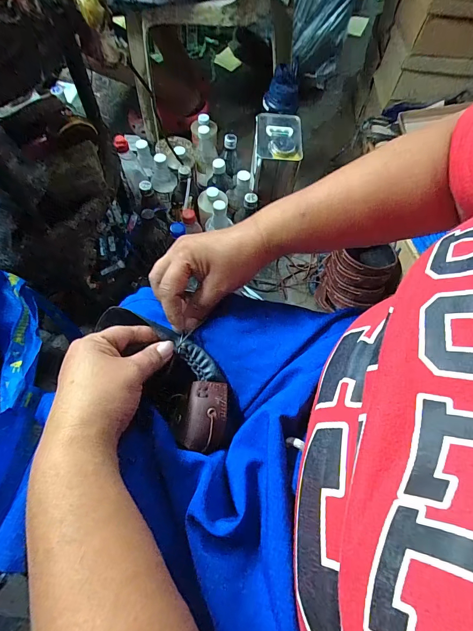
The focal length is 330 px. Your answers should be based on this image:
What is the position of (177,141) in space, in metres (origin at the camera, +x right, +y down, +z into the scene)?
(-0.173, -0.507, 0.973)

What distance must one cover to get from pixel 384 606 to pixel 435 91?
1.142 m

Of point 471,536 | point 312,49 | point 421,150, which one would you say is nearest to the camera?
point 471,536

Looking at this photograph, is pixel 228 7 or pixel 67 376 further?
pixel 228 7

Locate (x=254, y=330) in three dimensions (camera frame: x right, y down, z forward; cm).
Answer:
(1.8, 1.5, 32.8)

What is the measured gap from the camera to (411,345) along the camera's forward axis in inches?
6.50

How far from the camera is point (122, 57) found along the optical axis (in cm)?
48.6

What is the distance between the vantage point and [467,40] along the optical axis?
30.92 inches

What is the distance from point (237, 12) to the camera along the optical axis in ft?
2.487

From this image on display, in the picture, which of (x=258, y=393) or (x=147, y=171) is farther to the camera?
(x=147, y=171)

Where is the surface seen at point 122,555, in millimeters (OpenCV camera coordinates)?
(-58, 121, 168)

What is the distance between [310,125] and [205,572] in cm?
127.0

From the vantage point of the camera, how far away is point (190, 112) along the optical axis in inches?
40.35

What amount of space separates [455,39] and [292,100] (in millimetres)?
397

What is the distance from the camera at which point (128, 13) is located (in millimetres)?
726

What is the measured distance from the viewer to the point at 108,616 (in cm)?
14.8

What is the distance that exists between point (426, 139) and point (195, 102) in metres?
0.936

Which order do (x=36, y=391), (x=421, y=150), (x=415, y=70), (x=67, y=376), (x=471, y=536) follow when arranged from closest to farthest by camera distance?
(x=471, y=536), (x=67, y=376), (x=421, y=150), (x=36, y=391), (x=415, y=70)

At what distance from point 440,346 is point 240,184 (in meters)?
0.708

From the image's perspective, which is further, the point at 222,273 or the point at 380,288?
the point at 380,288

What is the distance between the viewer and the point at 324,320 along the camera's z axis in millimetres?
348

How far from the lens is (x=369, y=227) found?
0.995ft

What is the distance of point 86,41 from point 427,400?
22.77 inches
